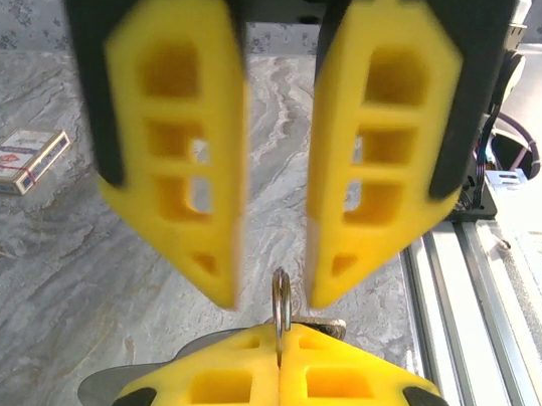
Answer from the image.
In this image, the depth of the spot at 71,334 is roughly 28.1 centimetres.
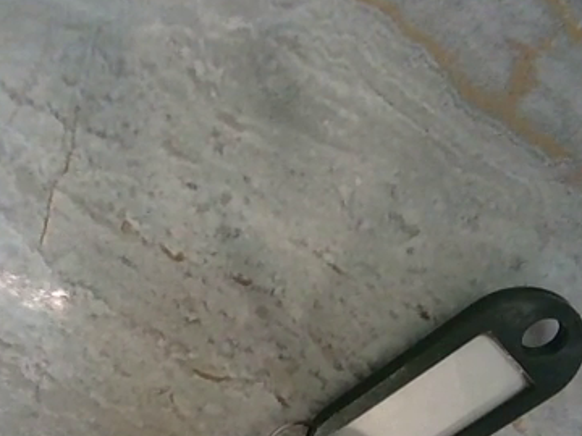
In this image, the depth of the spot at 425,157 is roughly 9.2 centimetres.
